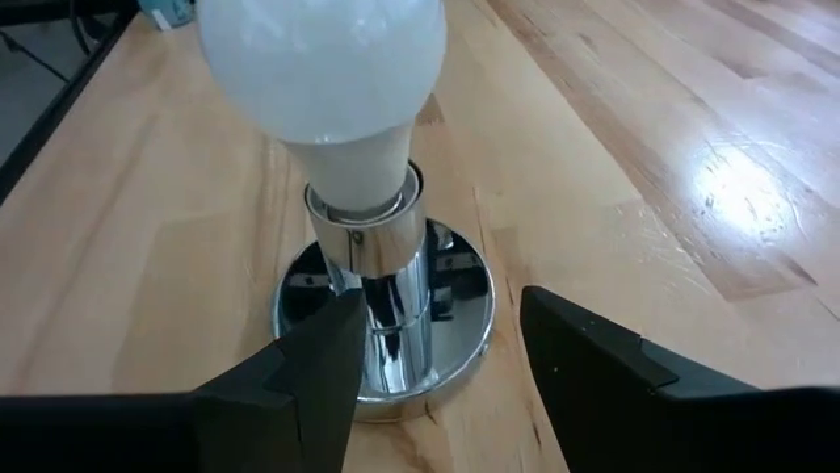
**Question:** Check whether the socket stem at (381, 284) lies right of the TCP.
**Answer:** No

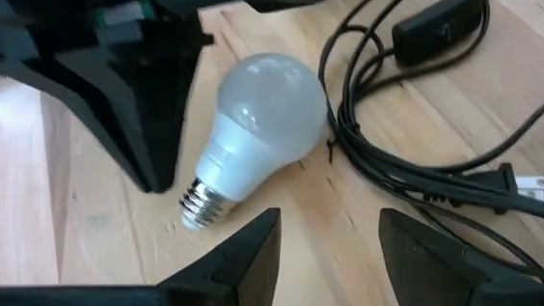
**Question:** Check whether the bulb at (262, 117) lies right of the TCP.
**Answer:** No

